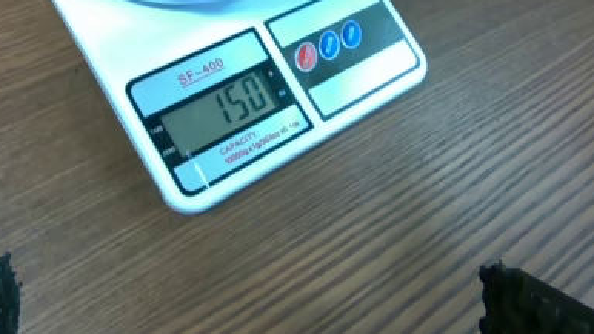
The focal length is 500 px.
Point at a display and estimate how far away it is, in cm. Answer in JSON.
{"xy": [231, 106], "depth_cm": 22.3}
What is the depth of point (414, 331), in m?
0.223
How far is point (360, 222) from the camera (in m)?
0.237
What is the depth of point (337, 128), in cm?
23.5
